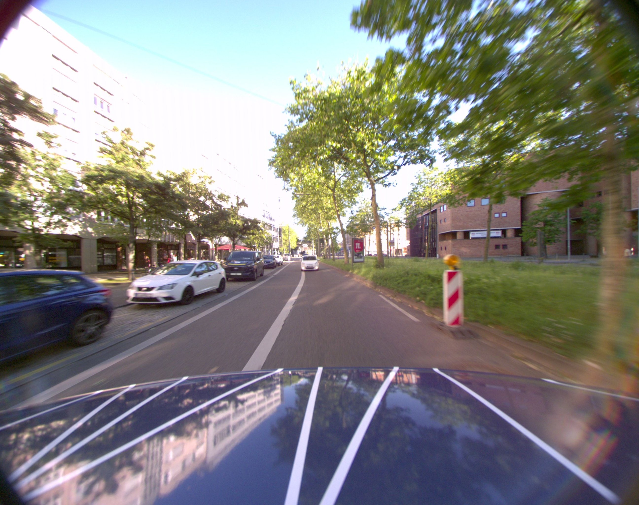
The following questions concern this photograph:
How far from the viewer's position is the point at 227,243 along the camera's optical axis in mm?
43383

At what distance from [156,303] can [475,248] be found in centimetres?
5635

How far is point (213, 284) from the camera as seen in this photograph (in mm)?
8964

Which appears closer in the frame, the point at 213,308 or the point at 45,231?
the point at 213,308

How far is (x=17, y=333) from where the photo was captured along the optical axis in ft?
10.3

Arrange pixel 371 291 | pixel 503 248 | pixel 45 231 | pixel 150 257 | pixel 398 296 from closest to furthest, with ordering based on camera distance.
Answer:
pixel 398 296, pixel 371 291, pixel 45 231, pixel 150 257, pixel 503 248

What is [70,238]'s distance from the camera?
20.1 metres

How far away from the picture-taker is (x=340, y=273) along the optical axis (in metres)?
17.8

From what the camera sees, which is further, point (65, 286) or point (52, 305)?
point (65, 286)

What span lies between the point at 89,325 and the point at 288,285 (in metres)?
8.58

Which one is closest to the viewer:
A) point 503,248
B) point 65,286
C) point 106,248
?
point 65,286

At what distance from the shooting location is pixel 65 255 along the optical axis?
21.2m

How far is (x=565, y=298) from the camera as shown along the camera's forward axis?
529 centimetres

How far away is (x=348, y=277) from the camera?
14700 millimetres

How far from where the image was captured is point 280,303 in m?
7.84

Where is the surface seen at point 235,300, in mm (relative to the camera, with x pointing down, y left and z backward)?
(1754, 3278, -8608)

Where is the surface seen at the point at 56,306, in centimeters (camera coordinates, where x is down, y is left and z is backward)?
(84, 436, -370)

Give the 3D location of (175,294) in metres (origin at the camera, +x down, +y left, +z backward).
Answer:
(1.20, 4.47, -6.91)

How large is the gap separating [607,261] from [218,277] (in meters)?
10.6

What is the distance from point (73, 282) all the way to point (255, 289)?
295 inches

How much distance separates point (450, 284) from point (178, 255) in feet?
132

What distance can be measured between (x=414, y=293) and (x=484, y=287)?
174 cm

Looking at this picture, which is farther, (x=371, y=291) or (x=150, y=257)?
(x=150, y=257)
